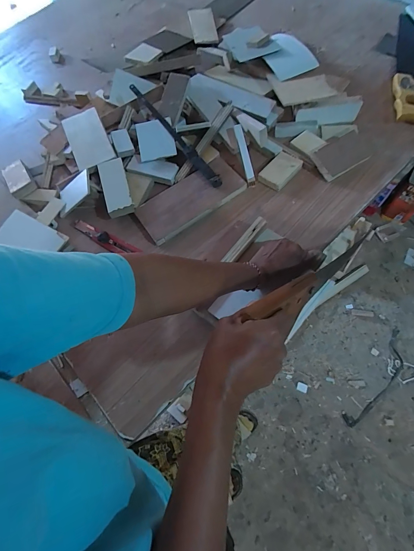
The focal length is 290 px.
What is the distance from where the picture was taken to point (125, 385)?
462mm

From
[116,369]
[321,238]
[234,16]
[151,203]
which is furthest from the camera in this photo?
[234,16]

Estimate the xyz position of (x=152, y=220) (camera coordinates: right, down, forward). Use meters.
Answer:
(-0.104, -0.106, 0.559)

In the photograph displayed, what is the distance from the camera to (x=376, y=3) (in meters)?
0.793

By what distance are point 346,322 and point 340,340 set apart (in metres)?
0.082

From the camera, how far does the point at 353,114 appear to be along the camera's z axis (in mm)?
604

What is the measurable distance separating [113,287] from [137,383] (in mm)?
266

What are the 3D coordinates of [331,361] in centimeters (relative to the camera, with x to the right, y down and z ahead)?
(49.6, 34.2, 116.2)

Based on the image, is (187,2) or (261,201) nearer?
(261,201)

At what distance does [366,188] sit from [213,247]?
311mm

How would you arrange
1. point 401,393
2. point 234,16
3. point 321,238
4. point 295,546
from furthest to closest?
1. point 401,393
2. point 295,546
3. point 234,16
4. point 321,238

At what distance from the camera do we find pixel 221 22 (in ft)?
2.721

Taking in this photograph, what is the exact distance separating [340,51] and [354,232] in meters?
0.759

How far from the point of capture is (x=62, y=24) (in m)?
0.959

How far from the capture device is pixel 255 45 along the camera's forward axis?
2.206ft

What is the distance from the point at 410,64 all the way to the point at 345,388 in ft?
3.512

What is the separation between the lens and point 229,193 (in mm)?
565

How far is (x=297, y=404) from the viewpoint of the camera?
3.610 feet

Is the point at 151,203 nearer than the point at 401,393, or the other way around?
the point at 151,203

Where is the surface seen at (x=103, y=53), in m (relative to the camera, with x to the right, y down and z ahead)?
(-0.309, -0.662, 0.868)

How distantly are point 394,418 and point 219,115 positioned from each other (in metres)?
1.172

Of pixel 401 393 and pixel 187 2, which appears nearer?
pixel 187 2

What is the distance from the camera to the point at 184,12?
86.3 cm
